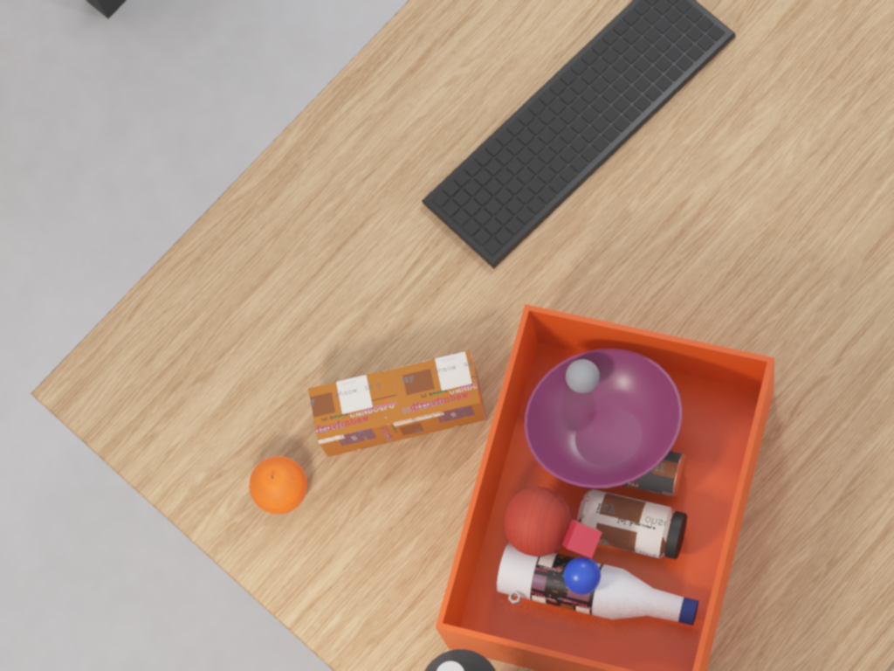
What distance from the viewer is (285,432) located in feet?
9.276

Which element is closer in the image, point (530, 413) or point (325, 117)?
point (530, 413)

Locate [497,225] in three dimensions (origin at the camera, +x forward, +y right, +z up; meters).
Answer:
(2.863, 0.063, 0.137)

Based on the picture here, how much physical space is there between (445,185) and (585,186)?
176 mm

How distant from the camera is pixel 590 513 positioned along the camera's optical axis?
2.678 m

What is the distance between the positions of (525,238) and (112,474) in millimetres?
1203

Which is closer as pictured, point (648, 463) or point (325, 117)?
point (648, 463)

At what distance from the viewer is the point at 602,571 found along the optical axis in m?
2.659

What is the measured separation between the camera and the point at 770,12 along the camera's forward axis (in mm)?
2929

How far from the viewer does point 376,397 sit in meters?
2.754

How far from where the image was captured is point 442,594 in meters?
2.734

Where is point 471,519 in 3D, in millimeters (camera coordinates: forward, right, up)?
(2636, 28, -211)

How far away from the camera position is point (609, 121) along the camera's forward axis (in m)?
2.892

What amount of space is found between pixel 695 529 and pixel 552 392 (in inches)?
9.25

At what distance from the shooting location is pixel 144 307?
9.540ft

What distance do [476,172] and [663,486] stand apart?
0.481m
